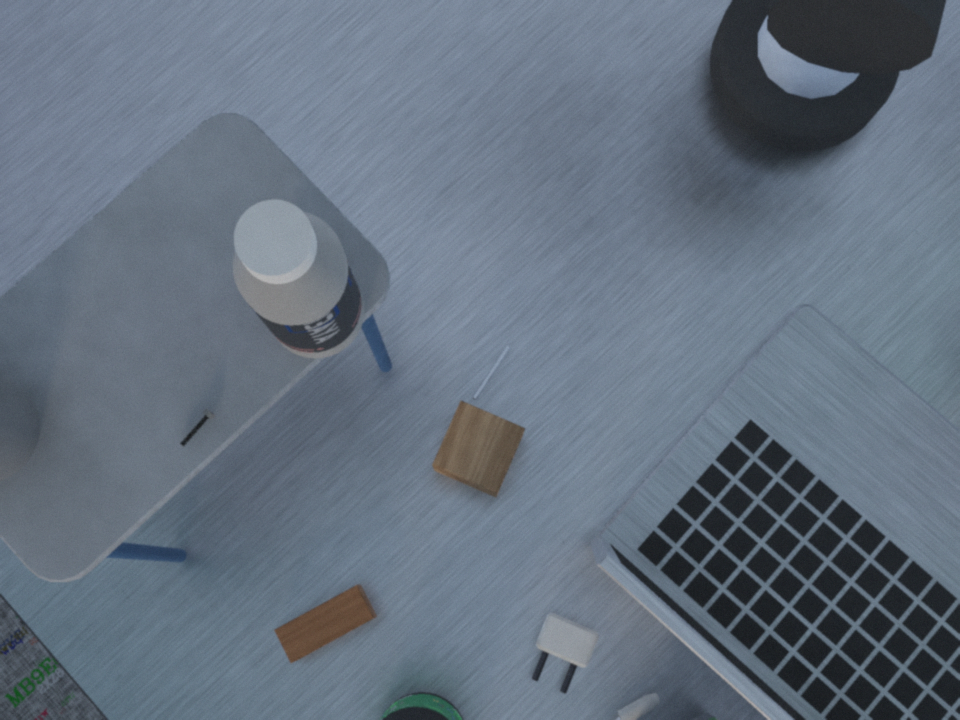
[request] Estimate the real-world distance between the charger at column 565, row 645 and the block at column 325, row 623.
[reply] 5.8in
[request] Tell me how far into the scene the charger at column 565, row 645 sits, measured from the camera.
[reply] 29.8in
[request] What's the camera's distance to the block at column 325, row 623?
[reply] 29.5in
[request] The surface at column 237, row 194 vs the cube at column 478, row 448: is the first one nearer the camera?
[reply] yes
